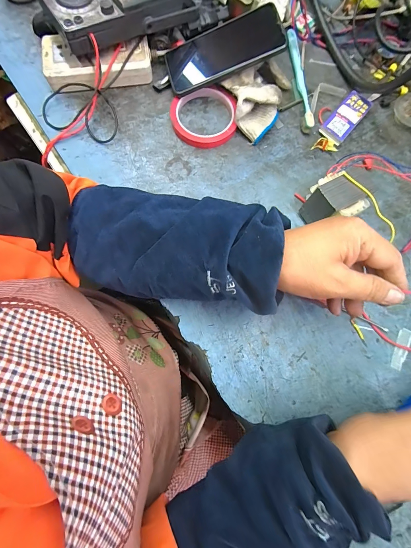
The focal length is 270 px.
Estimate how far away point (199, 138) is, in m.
0.373
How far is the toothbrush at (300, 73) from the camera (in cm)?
40.1
